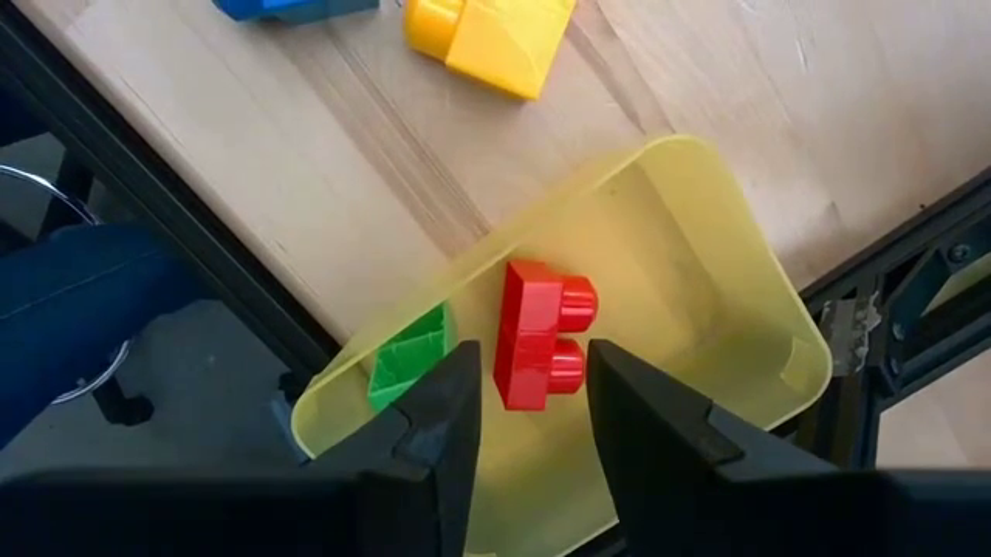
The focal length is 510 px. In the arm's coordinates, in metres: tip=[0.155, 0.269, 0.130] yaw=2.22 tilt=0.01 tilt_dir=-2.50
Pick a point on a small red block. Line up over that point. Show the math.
Small red block: at (539, 334)
Going straight down, the gripper lands at: (517, 222)
Error right in the picture ≈ 0.009 m
Error up in the picture ≈ -0.043 m
Picture right, in the arm's axes = (cos(yaw), sin(yaw)) = (cos(2.22), sin(2.22)) = (-0.605, 0.797)
Picture up, in the arm's axes = (-sin(yaw), cos(yaw)) = (-0.797, -0.605)
Move = error right * picture right + error up * picture up = 0.009 * (-0.605, 0.797) + (-0.043) * (-0.797, -0.605) = (0.029, 0.033) m
New position = tip + move = (0.155, 0.269) + (0.029, 0.033) = (0.184, 0.302) m
Length of the move = sqrt(0.029^2 + 0.033^2) = 0.044 m
Lined up already (within 0.02 m)? 0.044 >= 0.02, so no
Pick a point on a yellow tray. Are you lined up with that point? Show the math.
Yellow tray: at (699, 232)
Going straight down, the gripper lands at: (517, 222)
Error right in the picture ≈ 0.083 m
Error up in the picture ≈ -0.005 m
Picture right, in the arm's axes = (cos(yaw), sin(yaw)) = (cos(2.22), sin(2.22)) = (-0.605, 0.797)
Picture up, in the arm's axes = (-sin(yaw), cos(yaw)) = (-0.797, -0.605)
Move = error right * picture right + error up * picture up = 0.083 * (-0.605, 0.797) + (-0.005) * (-0.797, -0.605) = (-0.046, 0.069) m
New position = tip + move = (0.155, 0.269) + (-0.046, 0.069) = (0.109, 0.338) m
Length of the move = sqrt((-0.046)^2 + 0.069^2) = 0.083 m
Lined up (within 0.02 m)? 0.083 >= 0.02, so no
